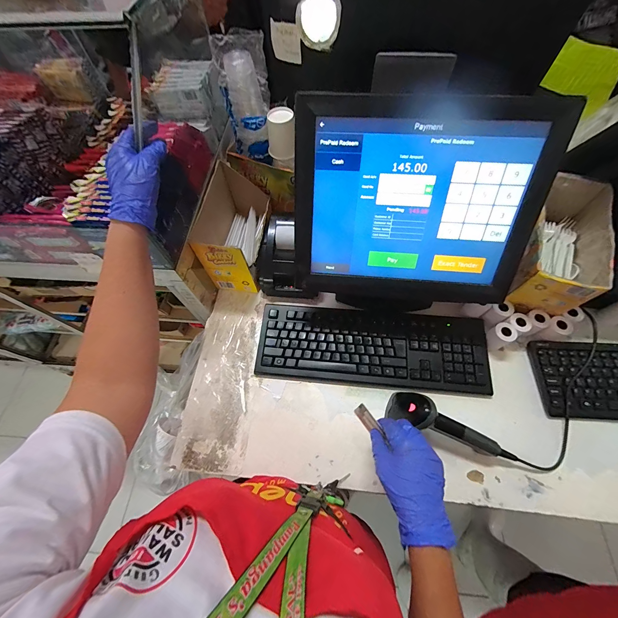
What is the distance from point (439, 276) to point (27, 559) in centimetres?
53.6

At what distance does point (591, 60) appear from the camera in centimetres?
64.8

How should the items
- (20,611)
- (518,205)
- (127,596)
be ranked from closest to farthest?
(20,611) < (127,596) < (518,205)

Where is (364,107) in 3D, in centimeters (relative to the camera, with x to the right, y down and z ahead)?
(7.9, -28.5, 39.5)

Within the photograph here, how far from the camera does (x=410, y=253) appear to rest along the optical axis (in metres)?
0.46

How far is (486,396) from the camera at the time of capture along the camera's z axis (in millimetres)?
525

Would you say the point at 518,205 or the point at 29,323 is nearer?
the point at 518,205

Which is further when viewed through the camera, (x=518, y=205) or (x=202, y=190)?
(x=202, y=190)

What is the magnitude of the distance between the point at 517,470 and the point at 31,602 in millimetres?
610

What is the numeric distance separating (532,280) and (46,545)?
0.67 meters

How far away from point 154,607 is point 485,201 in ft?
1.81

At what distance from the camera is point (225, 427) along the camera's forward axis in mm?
519

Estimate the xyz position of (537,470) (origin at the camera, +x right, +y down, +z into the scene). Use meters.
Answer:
(0.385, 0.273, 0.471)

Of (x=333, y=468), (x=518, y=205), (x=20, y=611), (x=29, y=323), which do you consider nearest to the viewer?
(x=20, y=611)

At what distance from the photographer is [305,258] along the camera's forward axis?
483mm

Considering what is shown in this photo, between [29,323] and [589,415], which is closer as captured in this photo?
[589,415]

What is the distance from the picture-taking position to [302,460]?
48.9 cm

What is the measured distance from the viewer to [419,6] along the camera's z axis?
18.50 inches

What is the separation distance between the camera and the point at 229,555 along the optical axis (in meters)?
0.22

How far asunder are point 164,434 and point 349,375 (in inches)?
17.67

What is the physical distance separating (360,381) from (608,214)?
1.716ft

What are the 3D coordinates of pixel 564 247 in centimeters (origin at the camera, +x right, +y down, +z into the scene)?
(51.0, -12.3, 55.7)

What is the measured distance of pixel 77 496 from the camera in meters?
0.21
